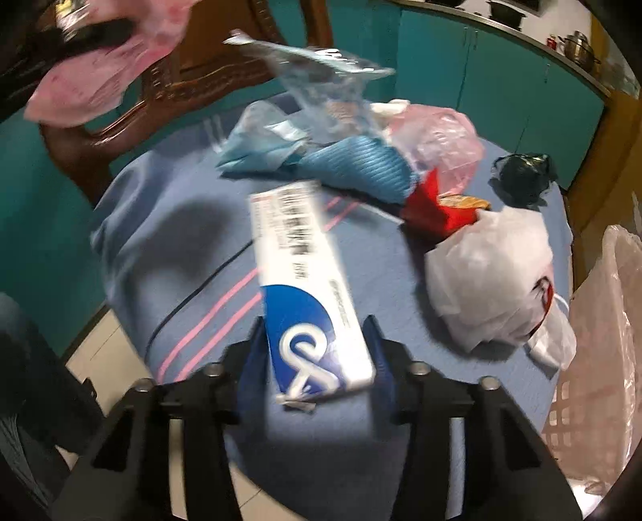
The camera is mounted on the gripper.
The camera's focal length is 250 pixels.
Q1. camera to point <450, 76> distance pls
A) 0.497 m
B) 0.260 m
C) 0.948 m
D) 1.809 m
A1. C) 0.948 m

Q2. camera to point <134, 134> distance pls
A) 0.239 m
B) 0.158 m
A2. B) 0.158 m

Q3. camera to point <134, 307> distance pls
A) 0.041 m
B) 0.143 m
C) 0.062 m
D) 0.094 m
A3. B) 0.143 m

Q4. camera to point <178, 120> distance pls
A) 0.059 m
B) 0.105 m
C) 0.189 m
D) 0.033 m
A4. C) 0.189 m

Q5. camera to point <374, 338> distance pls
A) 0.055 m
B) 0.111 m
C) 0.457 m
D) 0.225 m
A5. B) 0.111 m

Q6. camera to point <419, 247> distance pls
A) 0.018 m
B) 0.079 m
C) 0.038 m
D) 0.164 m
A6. D) 0.164 m

